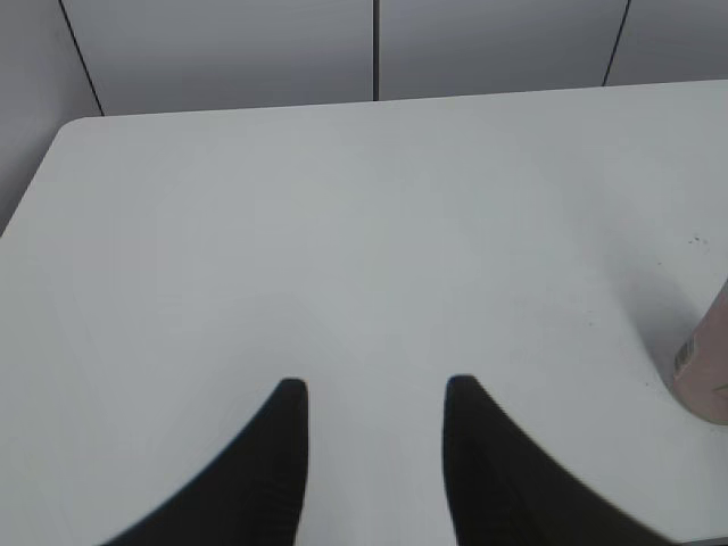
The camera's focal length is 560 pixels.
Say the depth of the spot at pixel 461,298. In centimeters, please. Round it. Maybe 46 centimeters.
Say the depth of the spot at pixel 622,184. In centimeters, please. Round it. Maybe 56 centimeters.
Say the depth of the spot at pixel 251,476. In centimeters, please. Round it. Maybe 8 centimeters.
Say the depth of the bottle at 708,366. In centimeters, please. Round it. Maybe 37 centimeters.
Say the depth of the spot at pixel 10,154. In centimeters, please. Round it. Maybe 58 centimeters.
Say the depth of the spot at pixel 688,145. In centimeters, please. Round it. Maybe 61 centimeters.
